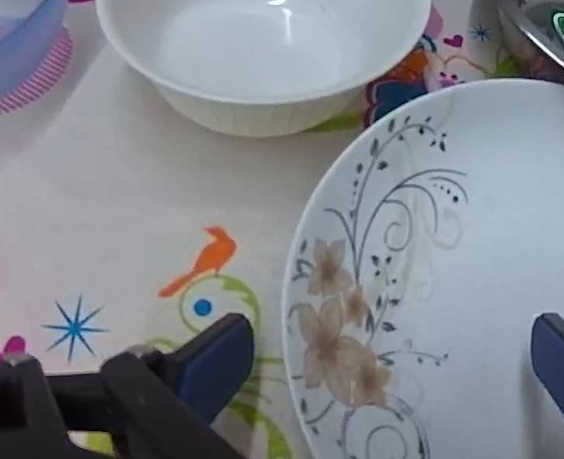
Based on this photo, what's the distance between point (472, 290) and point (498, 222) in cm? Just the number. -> 2.9
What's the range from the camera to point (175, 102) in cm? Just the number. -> 18.0
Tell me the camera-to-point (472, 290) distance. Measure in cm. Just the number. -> 18.3
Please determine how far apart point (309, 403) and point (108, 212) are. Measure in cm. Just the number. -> 9.8
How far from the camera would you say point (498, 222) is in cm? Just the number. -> 19.5
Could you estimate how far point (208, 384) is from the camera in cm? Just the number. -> 12.6
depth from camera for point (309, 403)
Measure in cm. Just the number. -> 14.2
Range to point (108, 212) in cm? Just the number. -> 19.4
